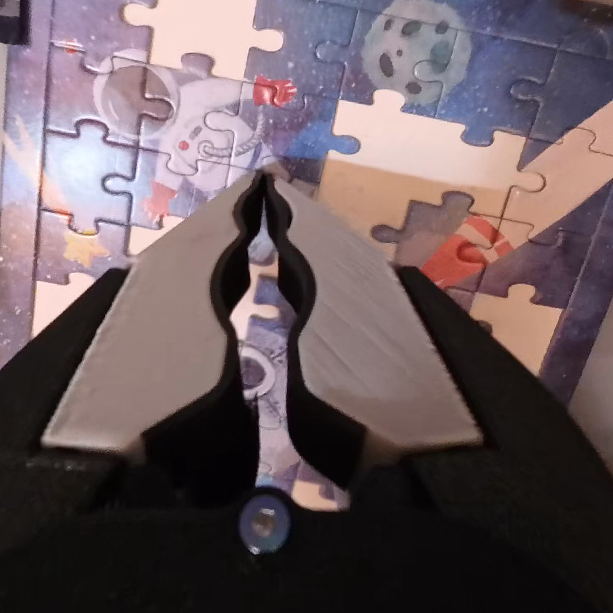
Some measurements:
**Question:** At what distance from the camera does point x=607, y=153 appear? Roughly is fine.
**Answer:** 15 centimetres

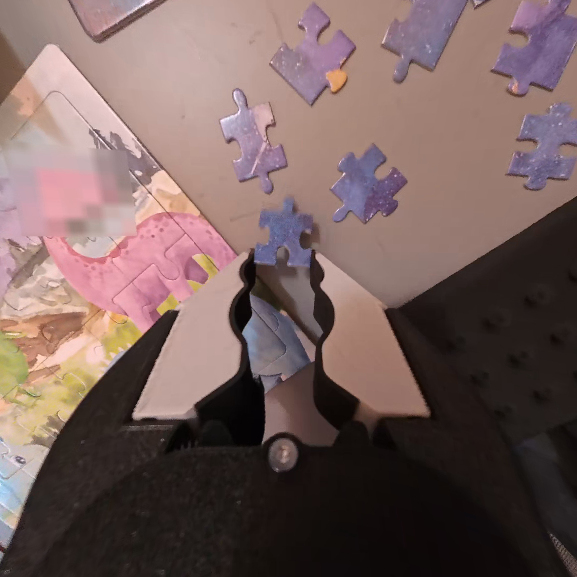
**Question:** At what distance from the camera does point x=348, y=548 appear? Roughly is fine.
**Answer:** 4 centimetres

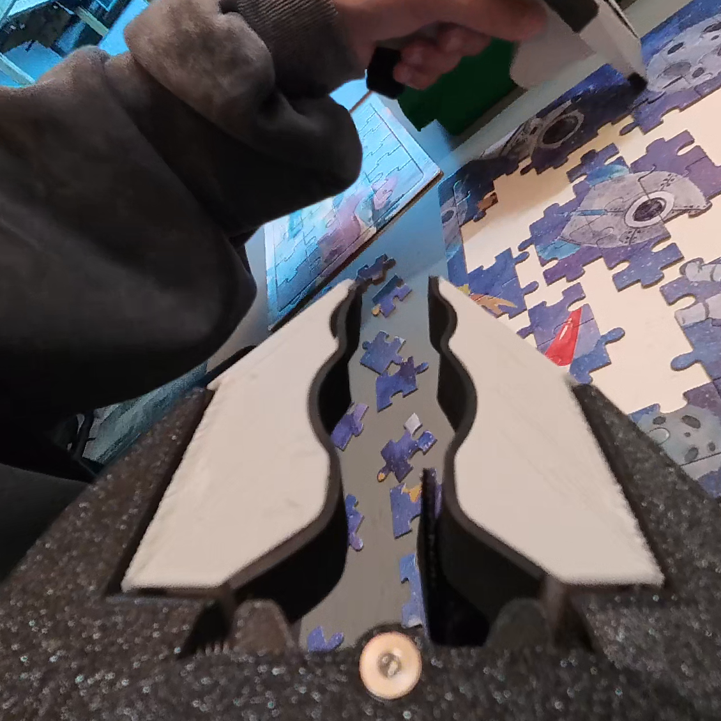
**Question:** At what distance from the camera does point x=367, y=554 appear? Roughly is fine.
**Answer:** 27 centimetres

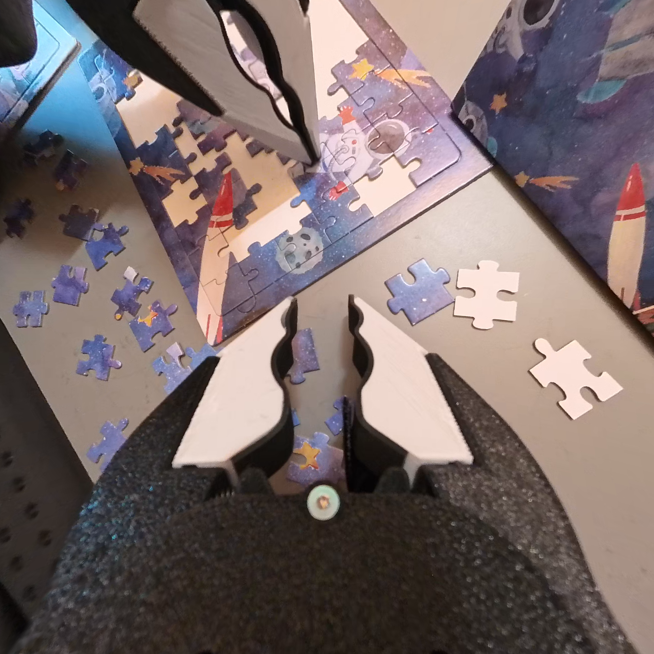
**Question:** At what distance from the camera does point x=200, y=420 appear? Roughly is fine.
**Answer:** 7 centimetres

